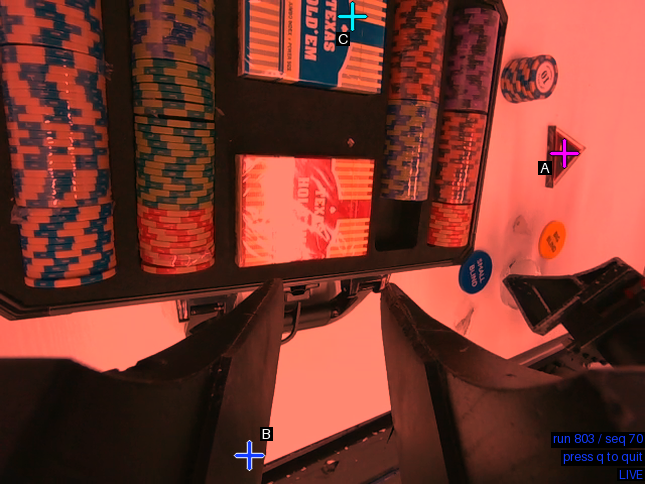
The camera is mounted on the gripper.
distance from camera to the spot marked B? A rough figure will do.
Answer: Approximately 10 cm
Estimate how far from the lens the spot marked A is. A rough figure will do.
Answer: Approximately 45 cm
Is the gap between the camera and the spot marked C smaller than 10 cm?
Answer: No
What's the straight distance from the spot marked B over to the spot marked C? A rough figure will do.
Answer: Approximately 23 cm
